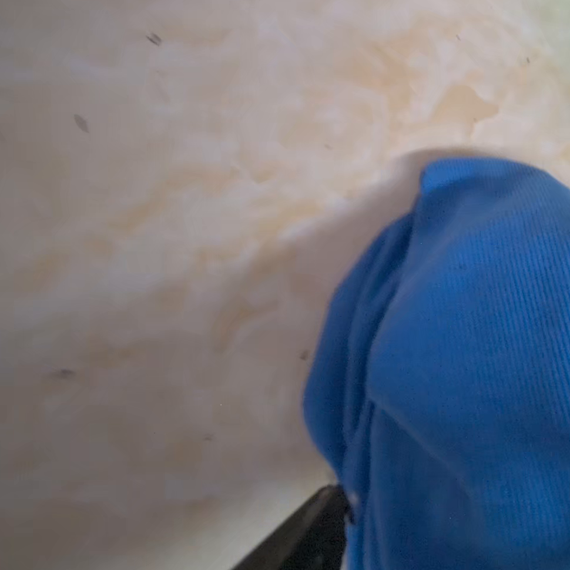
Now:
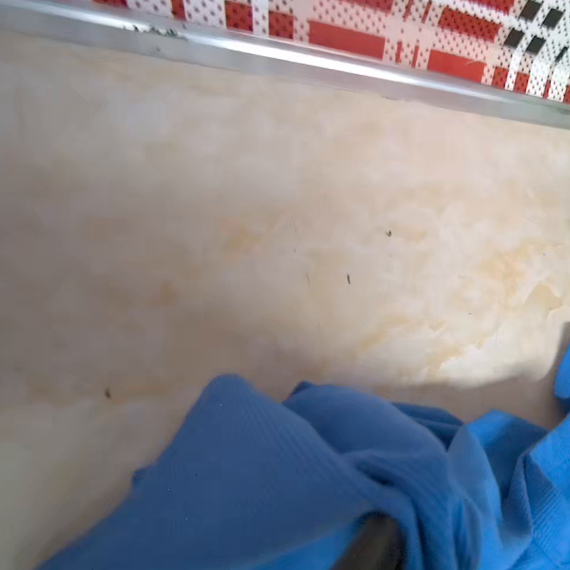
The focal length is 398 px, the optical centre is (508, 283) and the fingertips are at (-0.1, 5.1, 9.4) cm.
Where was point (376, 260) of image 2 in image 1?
[134, 84]
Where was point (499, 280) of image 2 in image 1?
[378, 88]
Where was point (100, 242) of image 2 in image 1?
out of view
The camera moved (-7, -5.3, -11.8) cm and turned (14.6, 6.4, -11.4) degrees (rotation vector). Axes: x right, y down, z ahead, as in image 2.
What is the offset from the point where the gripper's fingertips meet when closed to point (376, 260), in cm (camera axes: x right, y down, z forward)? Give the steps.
Same point in image 1: (134, 84)
Lens distortion: small
Without the rotation = (134, 84) rotated by (-14.6, -6.4, 11.4) degrees = (131, 113)
Parallax in x = 131 - 376 = -245 px
Pixels from centre = 131 - 508 = -377 px
Depth = (focal length × move right - pixels from centre × move ahead) / parallax = (398 × (-7) - (-377) × (-11.8)) / (-245) = (-2786 - 4448.6) / (-245) = -7234.6 / (-245) = 29.5 cm
Right of the camera = (x - centre x) × depth / focal length = (376 - 508) × 29.5 / 398 = -9.8 cm
Down from the camera = (y - centre y) × depth / focal length = (260 - 283) × 29.5 / 398 = -1.7 cm
From the fingertips = (right, down, depth) - fingertips = (-9.8, -1.7, 29.5) - (-0.1, 5.1, 9.4) = (-9.7, -6.8, 20.1) cm
Would the fingertips close on that exact spot? no
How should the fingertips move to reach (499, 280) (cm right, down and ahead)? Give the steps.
Same point in image 1: (378, 88)
Lens distortion: small
Without the rotation = (378, 88) rotated by (-14.6, -6.4, 11.4) degrees = (372, 173)
Parallax in x = 372 - 499 = -127 px
Pixels from centre = 372 - 508 = -136 px
Depth = (focal length × move right - pixels from centre × move ahead) / parallax = (398 × (-7) - (-136) × (-11.8)) / (-127) = (-2786 - 1604.8) / (-127) = -4390.8 / (-127) = 34.6 cm
Right of the camera = (x - centre x) × depth / focal length = (499 - 508) × 34.6 / 398 = -0.8 cm
Down from the camera = (y - centre y) × depth / focal length = (280 - 283) × 34.6 / 398 = -0.3 cm
From the fingertips = (right, down, depth) - fingertips = (-0.8, -0.3, 34.6) - (-0.1, 5.1, 9.4) = (-0.7, -5.4, 25.2) cm
Would the fingertips close on that exact spot? no
